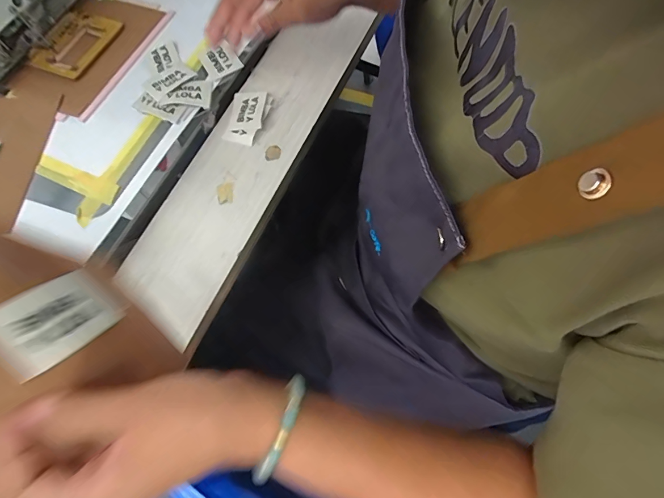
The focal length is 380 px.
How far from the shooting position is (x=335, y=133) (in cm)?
60.3

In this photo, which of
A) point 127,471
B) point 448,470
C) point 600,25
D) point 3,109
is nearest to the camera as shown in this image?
point 600,25

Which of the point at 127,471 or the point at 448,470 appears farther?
the point at 448,470

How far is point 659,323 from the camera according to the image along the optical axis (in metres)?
0.122

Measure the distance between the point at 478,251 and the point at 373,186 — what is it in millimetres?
108

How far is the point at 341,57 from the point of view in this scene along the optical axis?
18.10 inches

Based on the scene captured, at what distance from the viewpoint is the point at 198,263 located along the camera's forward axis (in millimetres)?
385

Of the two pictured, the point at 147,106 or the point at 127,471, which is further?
the point at 147,106

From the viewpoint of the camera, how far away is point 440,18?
0.251m

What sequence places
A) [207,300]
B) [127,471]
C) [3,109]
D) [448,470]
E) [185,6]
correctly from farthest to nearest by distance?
[185,6]
[3,109]
[207,300]
[448,470]
[127,471]

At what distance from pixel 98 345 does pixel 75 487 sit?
7.4 cm

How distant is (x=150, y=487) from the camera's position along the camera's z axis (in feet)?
0.635

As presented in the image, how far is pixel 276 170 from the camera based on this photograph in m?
0.413

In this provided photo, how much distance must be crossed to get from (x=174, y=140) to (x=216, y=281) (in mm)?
174

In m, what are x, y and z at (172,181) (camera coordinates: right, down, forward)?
(-0.179, -0.076, 0.427)

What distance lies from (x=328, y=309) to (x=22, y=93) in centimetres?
48.6

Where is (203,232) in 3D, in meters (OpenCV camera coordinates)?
(-0.135, -0.018, 0.398)

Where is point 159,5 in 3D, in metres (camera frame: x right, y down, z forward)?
(-0.237, -0.335, 0.524)

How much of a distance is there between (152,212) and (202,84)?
161 mm

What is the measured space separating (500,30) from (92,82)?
0.515 m

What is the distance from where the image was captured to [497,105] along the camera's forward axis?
17.8 centimetres

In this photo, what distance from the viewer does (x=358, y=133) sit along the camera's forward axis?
24.46 inches

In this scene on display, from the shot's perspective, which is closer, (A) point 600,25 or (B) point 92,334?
(A) point 600,25
